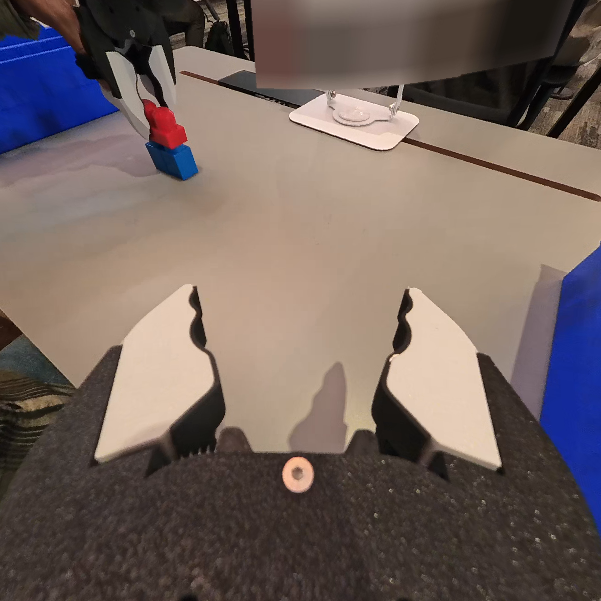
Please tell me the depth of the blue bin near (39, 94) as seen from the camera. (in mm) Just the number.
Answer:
419
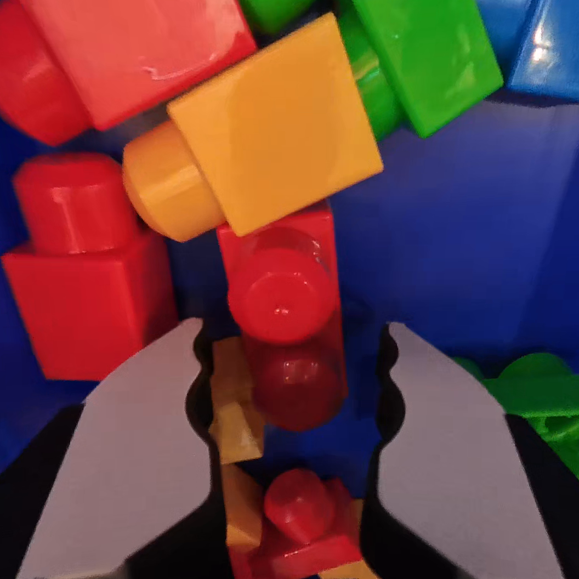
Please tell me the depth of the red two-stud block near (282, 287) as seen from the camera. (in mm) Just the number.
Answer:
104
